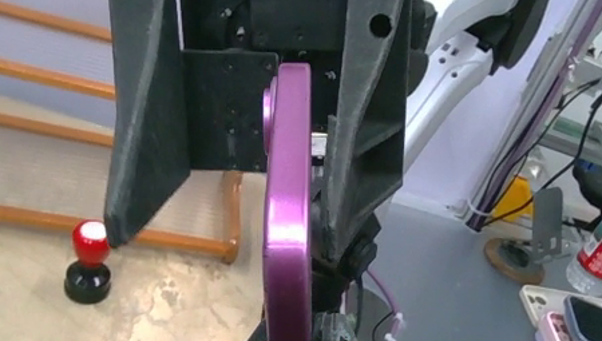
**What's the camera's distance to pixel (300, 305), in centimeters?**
Roughly 9.4 centimeters.

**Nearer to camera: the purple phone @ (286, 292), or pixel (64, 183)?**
The purple phone @ (286, 292).

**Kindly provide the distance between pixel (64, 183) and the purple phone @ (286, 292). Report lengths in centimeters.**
Roughly 63.9 centimeters.

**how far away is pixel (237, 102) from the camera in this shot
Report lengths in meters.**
Roughly 0.240 meters.

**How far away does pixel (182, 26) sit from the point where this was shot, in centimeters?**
Roughly 24.5 centimeters.

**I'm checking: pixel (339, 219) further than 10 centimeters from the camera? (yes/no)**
Yes.

